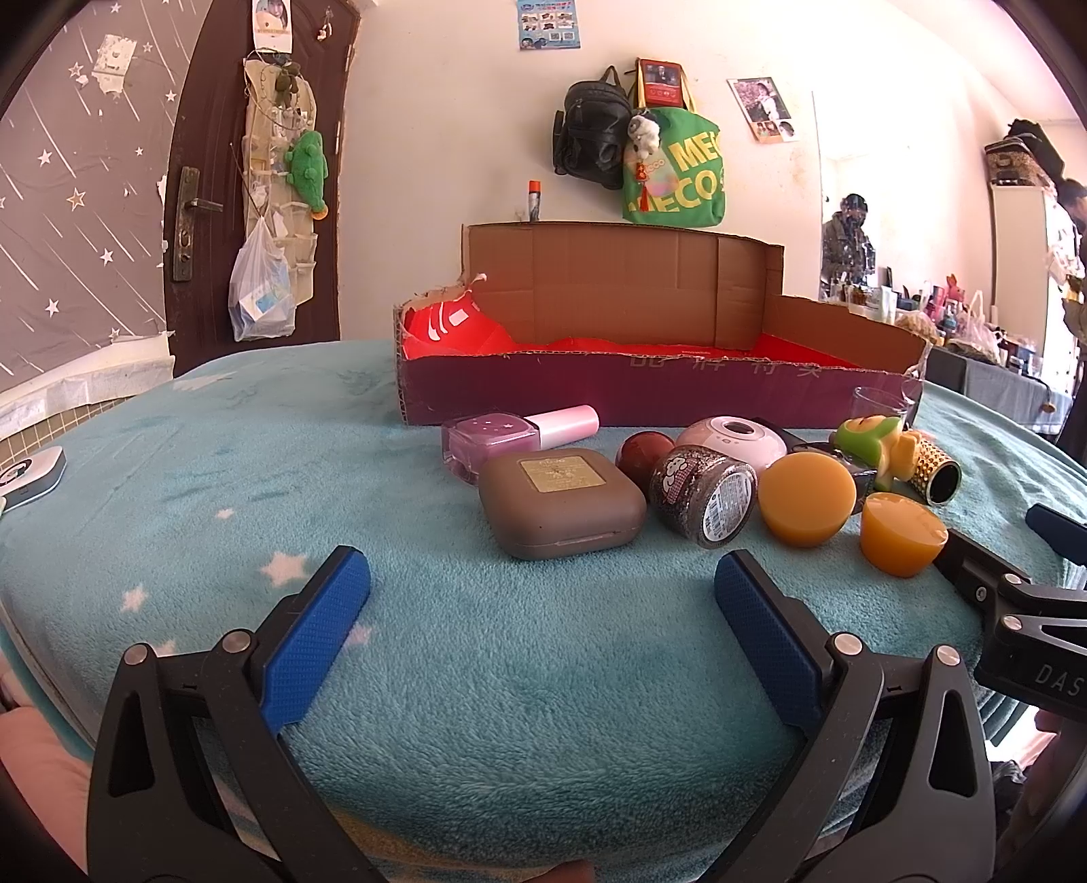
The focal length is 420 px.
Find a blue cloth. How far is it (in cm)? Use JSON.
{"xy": [503, 712], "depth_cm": 7.1}
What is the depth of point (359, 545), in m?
0.12
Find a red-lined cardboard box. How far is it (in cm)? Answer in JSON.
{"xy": [658, 293], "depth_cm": 44.4}
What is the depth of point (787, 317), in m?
0.40
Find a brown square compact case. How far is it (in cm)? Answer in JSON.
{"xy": [549, 504], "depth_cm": 12.0}
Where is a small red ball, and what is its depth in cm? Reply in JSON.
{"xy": [639, 455], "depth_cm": 15.3}
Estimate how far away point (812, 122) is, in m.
1.00
